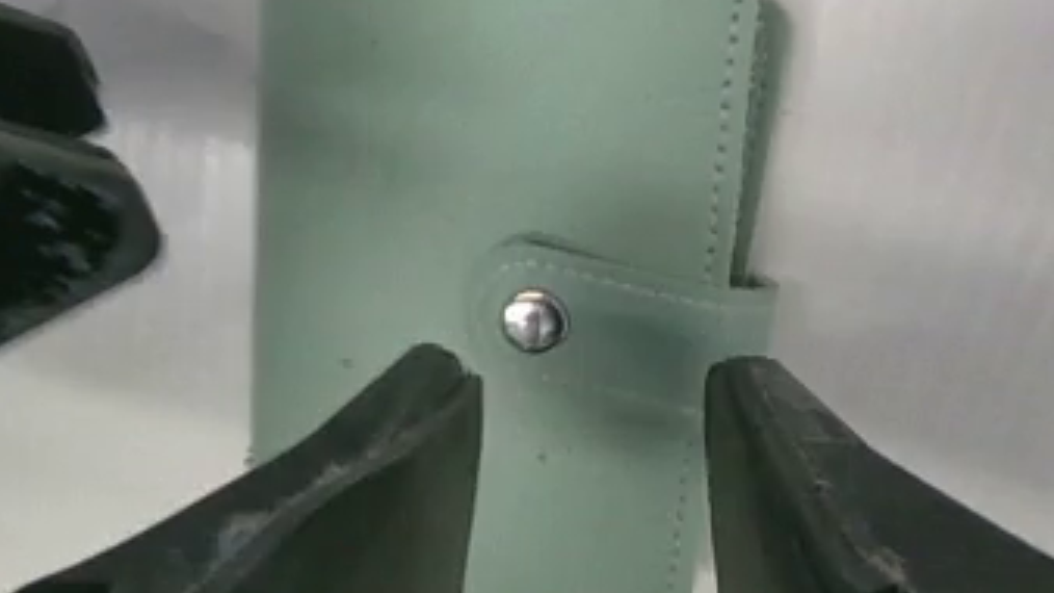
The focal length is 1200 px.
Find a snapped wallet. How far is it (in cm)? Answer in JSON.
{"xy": [463, 145], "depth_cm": 18.3}
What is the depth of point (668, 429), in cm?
18.6
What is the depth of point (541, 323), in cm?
18.3
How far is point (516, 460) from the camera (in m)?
0.192
